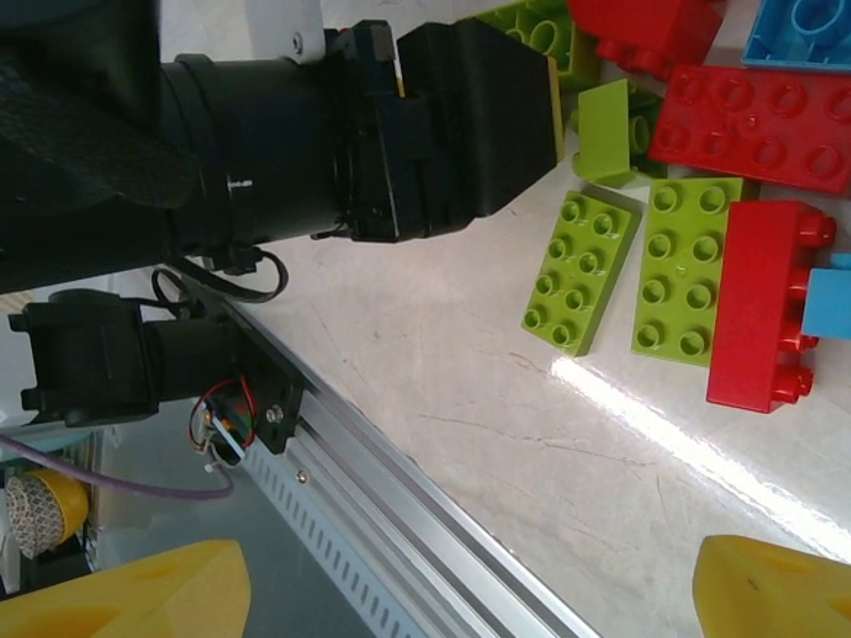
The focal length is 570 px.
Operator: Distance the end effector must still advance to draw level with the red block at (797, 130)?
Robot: About 11.5cm
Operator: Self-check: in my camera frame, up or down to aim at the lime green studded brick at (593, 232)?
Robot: Up
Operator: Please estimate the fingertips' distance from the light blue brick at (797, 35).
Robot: About 17.9cm
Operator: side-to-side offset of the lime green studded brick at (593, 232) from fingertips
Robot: Right: 5.1cm
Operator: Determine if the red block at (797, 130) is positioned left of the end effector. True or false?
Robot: False
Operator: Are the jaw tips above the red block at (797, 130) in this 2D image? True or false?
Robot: False
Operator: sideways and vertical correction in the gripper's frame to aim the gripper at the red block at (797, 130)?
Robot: Right: 9.9cm, up: 5.7cm
